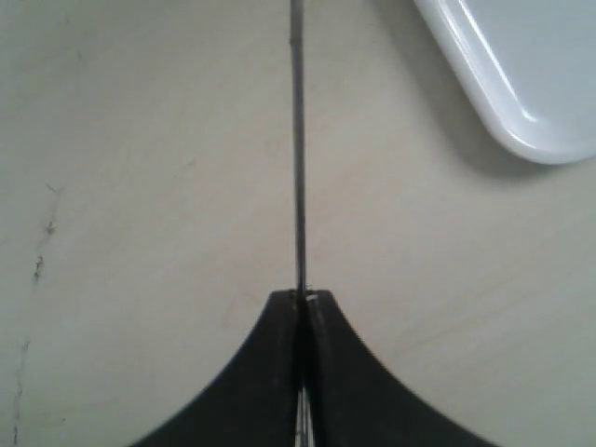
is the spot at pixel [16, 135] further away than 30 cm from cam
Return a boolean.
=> false
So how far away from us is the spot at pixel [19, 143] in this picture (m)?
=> Somewhere near 0.241 m.
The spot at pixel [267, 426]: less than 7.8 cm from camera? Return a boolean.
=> true
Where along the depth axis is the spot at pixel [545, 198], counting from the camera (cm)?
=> Roughly 20.3 cm.
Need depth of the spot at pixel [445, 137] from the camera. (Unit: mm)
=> The camera is 205 mm from the spot at pixel [445, 137].
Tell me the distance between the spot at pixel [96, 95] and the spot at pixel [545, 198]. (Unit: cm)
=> 21.6 cm or so.
